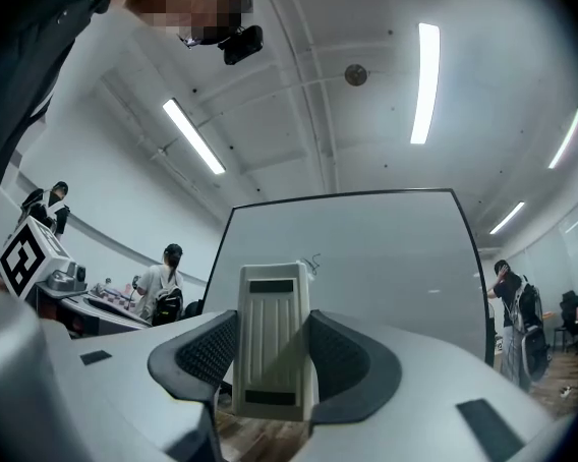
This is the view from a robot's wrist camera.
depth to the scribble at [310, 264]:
61.7 cm
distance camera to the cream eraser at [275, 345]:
8.2 cm
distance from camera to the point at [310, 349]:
8.5 cm
